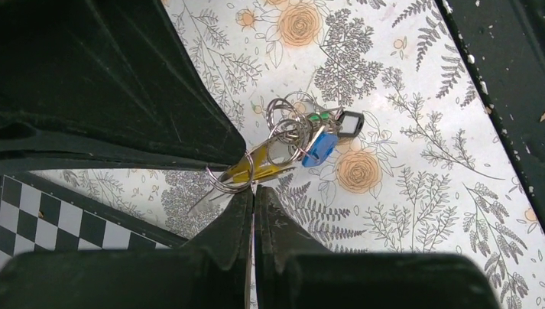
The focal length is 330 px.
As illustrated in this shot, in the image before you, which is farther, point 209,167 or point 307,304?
point 209,167

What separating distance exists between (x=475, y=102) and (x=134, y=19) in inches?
10.50

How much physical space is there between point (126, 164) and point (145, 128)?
0.014 metres

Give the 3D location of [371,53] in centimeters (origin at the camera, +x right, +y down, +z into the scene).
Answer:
(8.7, -8.9, 29.1)

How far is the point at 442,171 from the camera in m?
0.282

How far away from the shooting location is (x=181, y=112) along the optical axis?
4.54 inches

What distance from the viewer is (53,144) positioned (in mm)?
84

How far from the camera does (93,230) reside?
1.250 feet

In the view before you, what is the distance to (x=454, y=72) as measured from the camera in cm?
27.2

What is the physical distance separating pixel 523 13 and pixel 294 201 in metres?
0.241

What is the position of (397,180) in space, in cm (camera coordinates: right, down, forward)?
(11.1, 2.3, 29.3)

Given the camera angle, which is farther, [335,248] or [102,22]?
[335,248]

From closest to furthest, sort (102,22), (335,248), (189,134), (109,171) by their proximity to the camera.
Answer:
(102,22) < (189,134) < (335,248) < (109,171)

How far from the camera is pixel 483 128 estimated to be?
27.0 centimetres

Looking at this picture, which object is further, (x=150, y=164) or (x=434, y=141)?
(x=434, y=141)

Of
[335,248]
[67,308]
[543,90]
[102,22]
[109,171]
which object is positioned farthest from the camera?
[109,171]

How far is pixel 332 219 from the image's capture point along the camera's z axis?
1.031ft

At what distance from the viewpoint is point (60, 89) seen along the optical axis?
0.289 feet

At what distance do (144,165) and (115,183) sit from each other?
1.037 ft

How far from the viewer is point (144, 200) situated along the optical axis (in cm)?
38.0

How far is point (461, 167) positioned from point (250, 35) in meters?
0.226

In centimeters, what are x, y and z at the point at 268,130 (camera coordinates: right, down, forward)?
(-0.4, -2.4, 32.6)

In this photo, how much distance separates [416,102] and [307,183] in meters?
0.120
